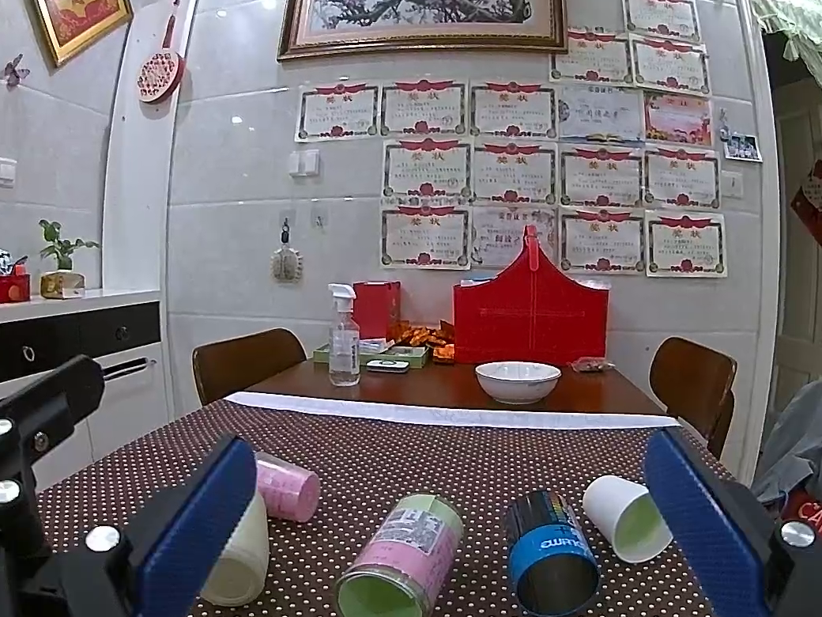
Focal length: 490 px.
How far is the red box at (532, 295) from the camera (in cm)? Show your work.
True size ≈ 41.1 cm
Opposite edges: (453, 293), (608, 297)
Size in the image = sqrt((608 - 453)^2 + (297 - 293)^2) = 155 px
Distance = focal length * true size / size in the image = 490 * 41.1 / 155 = 129.9 cm
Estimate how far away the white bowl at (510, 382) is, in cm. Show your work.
True size ≈ 14.6 cm
Opposite edges: (480, 383), (556, 383)
Size in the image = 556 - 480 = 76 px
Distance = focal length * true size / size in the image = 490 * 14.6 / 76 = 94.1 cm
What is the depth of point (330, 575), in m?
0.36
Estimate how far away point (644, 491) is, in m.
0.39
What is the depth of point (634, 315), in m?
1.43
